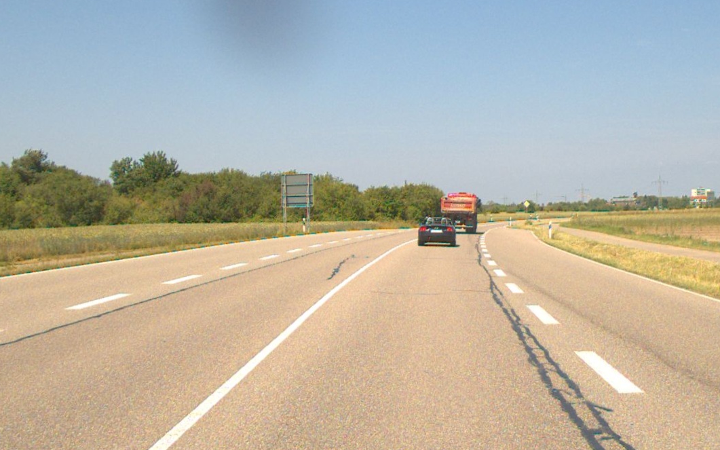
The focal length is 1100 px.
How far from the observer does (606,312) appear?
56.4 ft

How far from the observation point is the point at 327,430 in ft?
25.7

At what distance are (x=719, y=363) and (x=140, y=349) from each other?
6311mm

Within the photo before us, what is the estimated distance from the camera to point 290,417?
330 inches

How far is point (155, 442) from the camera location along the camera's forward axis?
745 cm

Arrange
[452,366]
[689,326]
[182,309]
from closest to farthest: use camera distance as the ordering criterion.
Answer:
[452,366] → [689,326] → [182,309]

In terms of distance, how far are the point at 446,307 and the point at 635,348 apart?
18.4 ft

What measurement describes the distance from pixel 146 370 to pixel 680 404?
5.02m

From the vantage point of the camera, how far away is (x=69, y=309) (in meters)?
17.1

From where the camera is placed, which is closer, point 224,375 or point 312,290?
point 224,375

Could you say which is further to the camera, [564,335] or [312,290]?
[312,290]

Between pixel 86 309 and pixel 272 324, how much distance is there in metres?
3.68

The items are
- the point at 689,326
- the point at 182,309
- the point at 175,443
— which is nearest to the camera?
the point at 175,443

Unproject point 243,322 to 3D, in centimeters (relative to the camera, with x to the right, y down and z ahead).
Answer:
(-161, 128, 1546)

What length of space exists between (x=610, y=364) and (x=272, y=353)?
3623 mm

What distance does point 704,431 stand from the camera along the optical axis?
7731mm

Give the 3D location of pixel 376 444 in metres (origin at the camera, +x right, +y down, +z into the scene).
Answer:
(0.11, 1.39, 7.30)

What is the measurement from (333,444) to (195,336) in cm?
652

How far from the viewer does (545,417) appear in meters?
8.30

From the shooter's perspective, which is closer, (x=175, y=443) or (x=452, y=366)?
(x=175, y=443)

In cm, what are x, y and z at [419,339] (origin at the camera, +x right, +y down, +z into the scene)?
(73, 133, 1345)

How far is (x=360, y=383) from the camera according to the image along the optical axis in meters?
10.0

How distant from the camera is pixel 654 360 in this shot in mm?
11608
